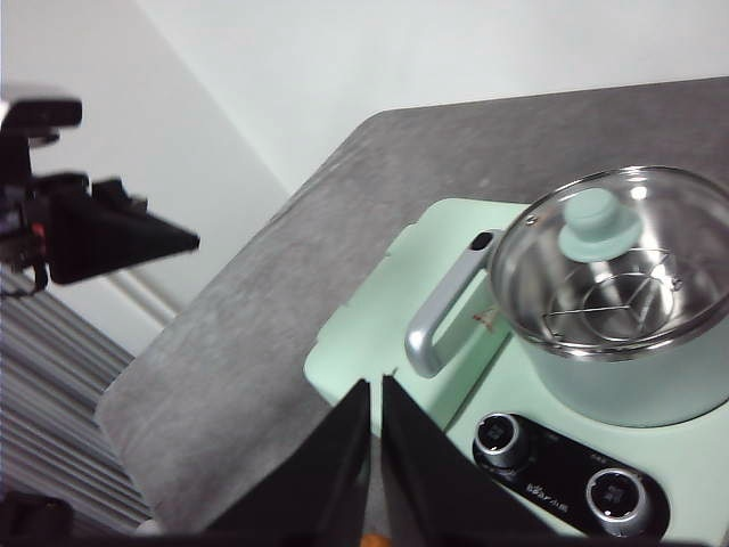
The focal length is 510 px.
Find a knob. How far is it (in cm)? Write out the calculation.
Position in the image: (619, 500)
Opposite edges: (592, 512), (645, 492)
Size in the image = sqrt((645 - 592)^2 + (512 - 492)^2) = 57 px
Physical size: about 3.2 cm
Distance from the camera = focal length * physical size / size in the image = 510 * 3.2 / 57 = 28.6 cm
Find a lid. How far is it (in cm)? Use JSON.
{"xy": [611, 270], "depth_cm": 37.4}
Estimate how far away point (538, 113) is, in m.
0.766
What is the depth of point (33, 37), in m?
1.193
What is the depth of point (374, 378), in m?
0.442
